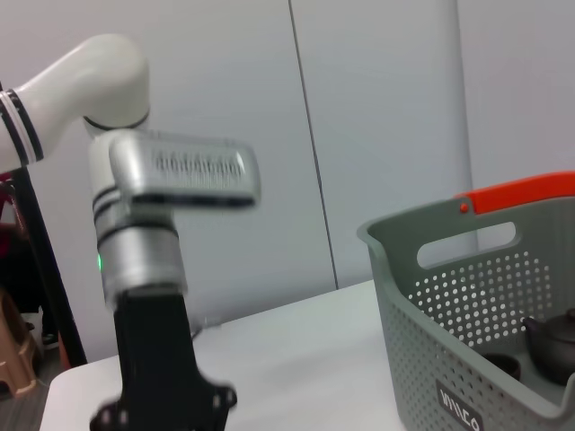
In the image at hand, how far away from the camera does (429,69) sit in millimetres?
798

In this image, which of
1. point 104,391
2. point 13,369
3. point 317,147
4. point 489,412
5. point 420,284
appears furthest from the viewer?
point 13,369

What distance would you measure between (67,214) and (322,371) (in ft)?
1.33

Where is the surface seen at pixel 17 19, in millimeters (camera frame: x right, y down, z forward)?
(-335, -243, 669)

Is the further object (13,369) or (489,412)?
(13,369)

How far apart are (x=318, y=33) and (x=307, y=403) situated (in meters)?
0.48

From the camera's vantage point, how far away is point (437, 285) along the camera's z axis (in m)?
0.54

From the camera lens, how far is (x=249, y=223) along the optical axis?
804 millimetres

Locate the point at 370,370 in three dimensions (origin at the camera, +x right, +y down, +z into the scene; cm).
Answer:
(8.7, 17.0, 61.1)

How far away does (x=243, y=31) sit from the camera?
729 mm

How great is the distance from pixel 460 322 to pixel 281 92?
1.296 ft

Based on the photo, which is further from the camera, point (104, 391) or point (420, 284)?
point (104, 391)

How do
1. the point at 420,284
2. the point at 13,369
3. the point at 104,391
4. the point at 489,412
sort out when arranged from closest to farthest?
the point at 489,412, the point at 420,284, the point at 104,391, the point at 13,369

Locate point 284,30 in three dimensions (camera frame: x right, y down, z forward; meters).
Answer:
(-0.011, -0.254, 0.740)

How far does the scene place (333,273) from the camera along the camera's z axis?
2.806 feet

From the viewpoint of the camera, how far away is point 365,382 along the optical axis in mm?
592

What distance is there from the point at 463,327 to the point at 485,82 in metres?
0.38

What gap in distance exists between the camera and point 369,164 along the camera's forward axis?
2.688 ft

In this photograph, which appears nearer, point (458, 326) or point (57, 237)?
point (458, 326)

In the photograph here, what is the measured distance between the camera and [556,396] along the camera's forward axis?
515 millimetres

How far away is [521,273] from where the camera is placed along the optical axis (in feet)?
1.83

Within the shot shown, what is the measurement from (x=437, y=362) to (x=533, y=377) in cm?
22.5

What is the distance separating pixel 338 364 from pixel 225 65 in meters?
0.41
